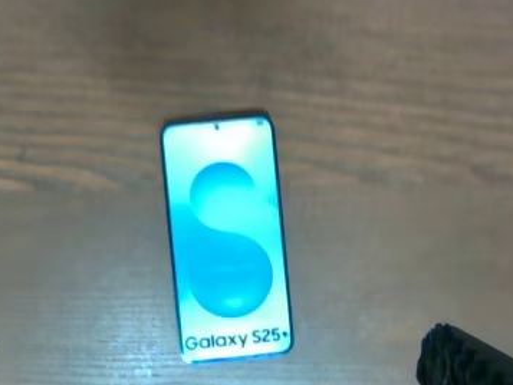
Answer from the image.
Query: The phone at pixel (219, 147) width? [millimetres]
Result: 74 mm
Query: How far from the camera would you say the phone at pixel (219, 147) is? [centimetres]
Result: 30.5 cm
